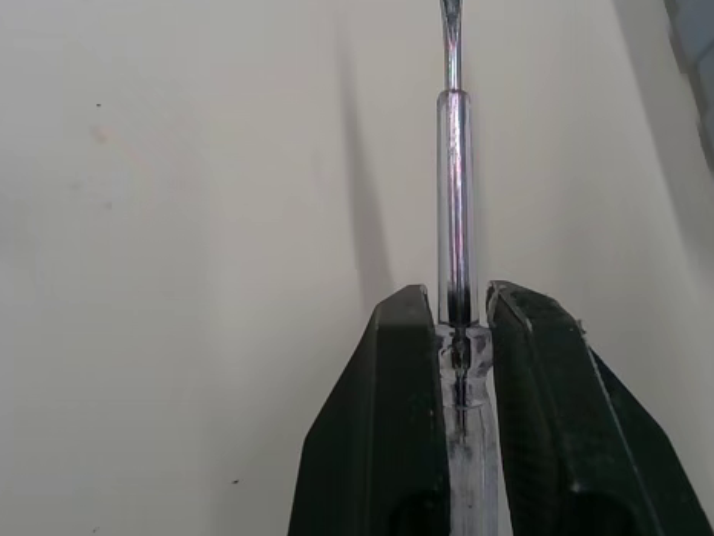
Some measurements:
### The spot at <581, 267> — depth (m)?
0.123m

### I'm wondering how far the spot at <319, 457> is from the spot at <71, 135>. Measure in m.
0.095m

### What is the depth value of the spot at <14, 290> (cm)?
12.2cm

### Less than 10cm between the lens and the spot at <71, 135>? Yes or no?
no

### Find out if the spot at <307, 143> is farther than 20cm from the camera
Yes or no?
no

